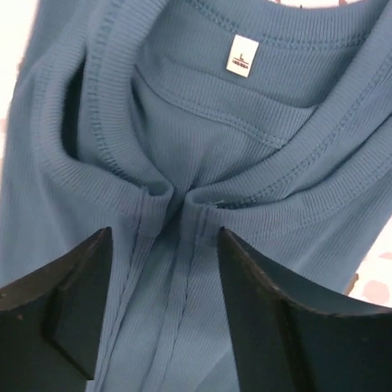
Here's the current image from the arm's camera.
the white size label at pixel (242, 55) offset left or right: 3.6 centimetres to the right
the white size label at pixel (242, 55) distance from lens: 15.2 centimetres
